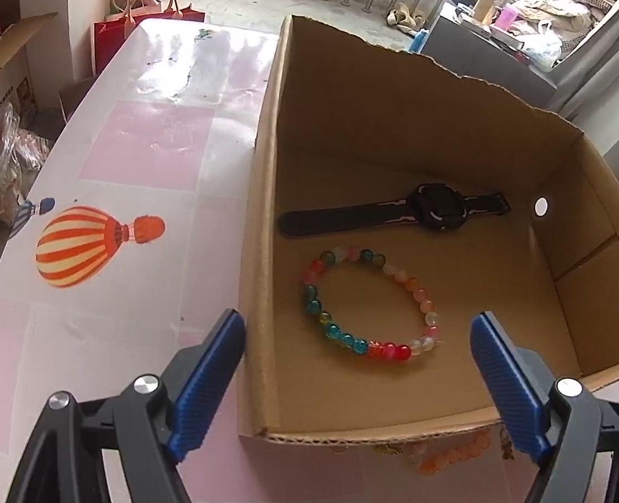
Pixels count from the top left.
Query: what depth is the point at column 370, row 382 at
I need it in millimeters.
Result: The depth is 187 mm.
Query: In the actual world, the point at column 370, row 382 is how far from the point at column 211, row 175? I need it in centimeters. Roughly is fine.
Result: It comes to 18 cm.
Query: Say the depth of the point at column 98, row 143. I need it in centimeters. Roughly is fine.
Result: 22 cm, roughly.
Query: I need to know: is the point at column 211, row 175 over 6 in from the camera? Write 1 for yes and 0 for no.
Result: 1
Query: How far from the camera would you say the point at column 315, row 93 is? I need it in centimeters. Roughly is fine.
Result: 22 cm or so.
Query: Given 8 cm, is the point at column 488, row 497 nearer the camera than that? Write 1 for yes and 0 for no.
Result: 0
